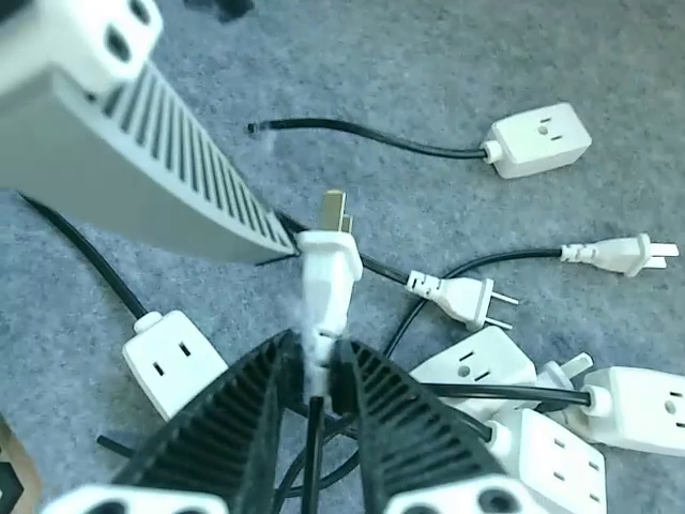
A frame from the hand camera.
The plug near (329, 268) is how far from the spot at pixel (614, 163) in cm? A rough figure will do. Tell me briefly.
Best guess: 23 centimetres.
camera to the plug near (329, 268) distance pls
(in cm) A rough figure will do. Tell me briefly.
12 centimetres or so.
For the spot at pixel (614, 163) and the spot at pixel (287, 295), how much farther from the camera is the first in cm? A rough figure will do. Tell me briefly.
By about 5 centimetres.
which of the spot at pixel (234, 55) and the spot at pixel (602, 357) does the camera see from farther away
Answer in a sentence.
The spot at pixel (234, 55) is the farther one.
